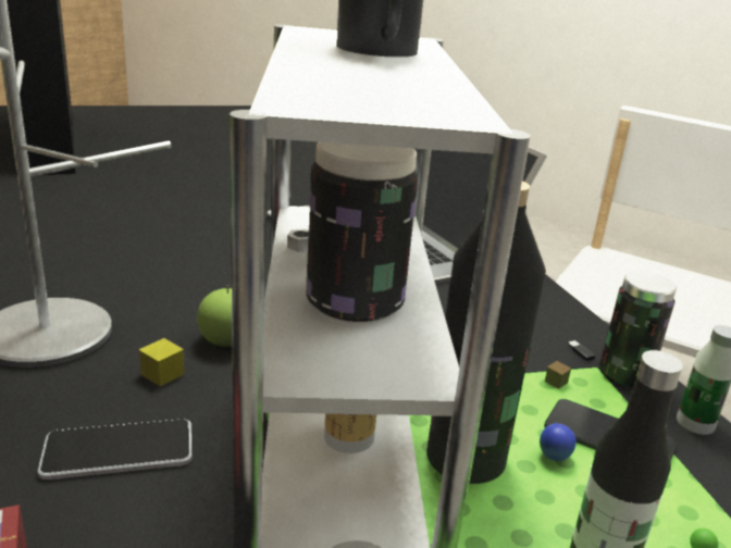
> In terms of distance from the camera, does the jar at (360, 229) exceed the block at (161, 362)? (Y/N)
N
> Depth to the phone at (115, 449), please. Tell me briefly.
29.2 inches or so.
> Work out how far the bottle at (709, 382) is from the camera's viewpoint. Tell me briefly.
31.8 inches, roughly.
> hey which is further back, pixel (579, 269) or pixel (223, 176)
Tell me briefly.
Looks like pixel (579, 269).
> How far is the phone at (115, 449) to the block at (161, 362)? Answer in a sentence.
I get 5.0 inches.
